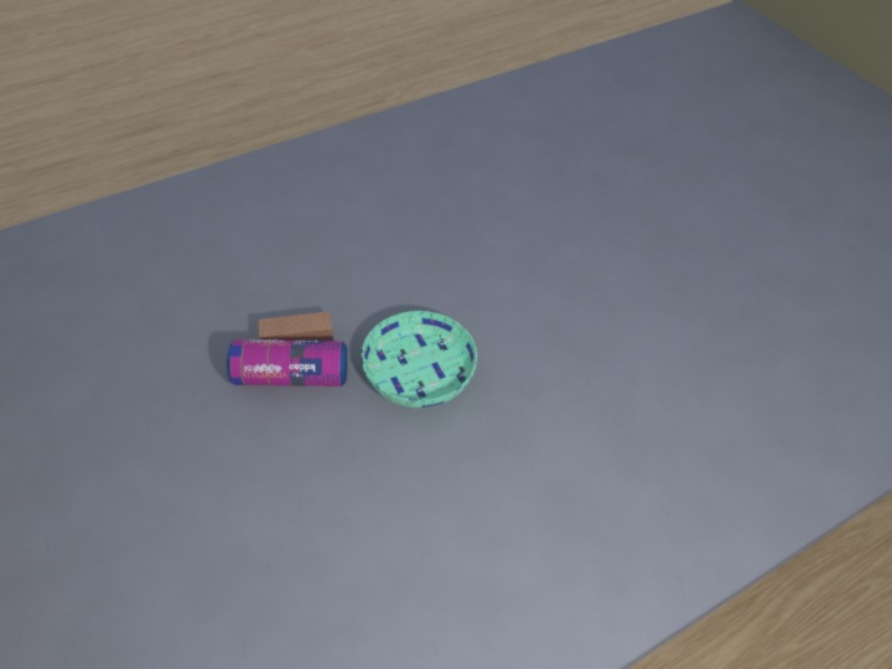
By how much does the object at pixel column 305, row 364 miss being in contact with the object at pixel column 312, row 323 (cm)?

1.0

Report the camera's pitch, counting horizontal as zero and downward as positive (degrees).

50

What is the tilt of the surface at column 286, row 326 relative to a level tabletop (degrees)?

1

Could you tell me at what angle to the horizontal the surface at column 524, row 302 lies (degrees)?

0

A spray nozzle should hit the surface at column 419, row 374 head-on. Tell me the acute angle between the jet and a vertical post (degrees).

0

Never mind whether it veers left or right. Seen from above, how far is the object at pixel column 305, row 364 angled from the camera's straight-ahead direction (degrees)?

87

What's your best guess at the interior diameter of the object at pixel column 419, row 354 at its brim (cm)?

13.3

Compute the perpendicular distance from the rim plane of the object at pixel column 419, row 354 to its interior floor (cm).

2.9

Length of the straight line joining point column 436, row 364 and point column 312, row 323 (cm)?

15.9

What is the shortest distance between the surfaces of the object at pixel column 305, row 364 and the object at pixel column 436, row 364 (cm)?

1.8

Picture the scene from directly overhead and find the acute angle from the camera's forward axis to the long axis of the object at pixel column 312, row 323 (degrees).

77

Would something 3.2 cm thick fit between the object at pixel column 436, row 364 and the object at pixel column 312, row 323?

Yes.

